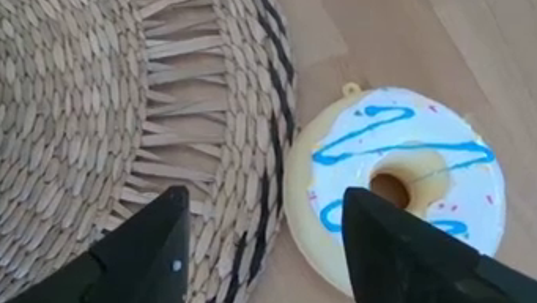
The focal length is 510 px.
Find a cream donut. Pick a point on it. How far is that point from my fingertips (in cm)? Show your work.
Where the fingertips would meet: at (269, 225), depth ≈ 10.9 cm
Cream donut: at (388, 138), depth ≈ 19.3 cm
Ahead = object depth - fingertip depth = 19.3 - 10.9 = 8.4 cm
Right of the fingertips ≈ 5.3 cm
Down from the fingertips ≈ -1.9 cm
Total distance = sqrt(ahead^2 + right^2 + down^2) = sqrt(8.4^2 + 5.3^2 + (-1.9)^2) = 10.1 cm
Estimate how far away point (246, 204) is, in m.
0.211
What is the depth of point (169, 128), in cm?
22.2
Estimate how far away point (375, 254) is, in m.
0.089
